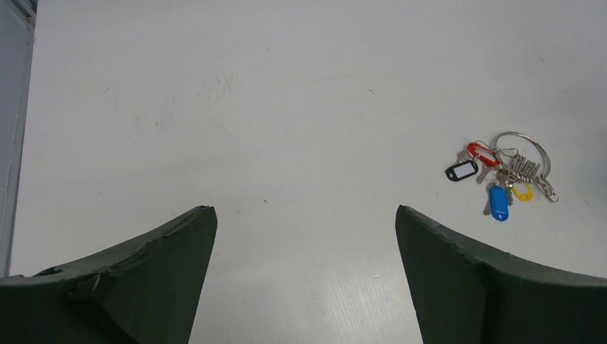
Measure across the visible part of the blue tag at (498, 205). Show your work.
Actual span ≈ 4.7 cm
Endpoints: (497, 185), (500, 221)
Span in pixels = sqrt((500 - 497)^2 + (221 - 185)^2) = 36 px
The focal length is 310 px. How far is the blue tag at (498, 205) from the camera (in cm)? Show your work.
Depth = focal length * actual span / span in pixels = 310 * 4.7 / 36 = 40.5 cm
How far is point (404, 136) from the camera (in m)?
0.434
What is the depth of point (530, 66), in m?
0.497
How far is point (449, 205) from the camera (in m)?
0.395
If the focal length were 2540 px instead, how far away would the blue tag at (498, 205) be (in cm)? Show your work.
Depth = focal length * actual span / span in pixels = 2540 * 4.7 / 36 = 331.6 cm
